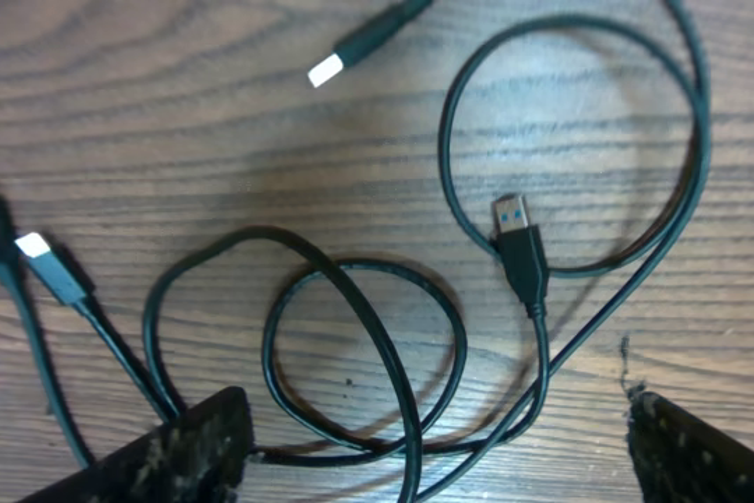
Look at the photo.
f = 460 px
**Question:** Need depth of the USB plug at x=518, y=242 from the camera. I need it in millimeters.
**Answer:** 178 mm

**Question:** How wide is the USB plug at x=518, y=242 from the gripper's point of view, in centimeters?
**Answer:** 1.6 cm

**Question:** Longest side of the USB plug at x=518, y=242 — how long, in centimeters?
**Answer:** 5.0 cm

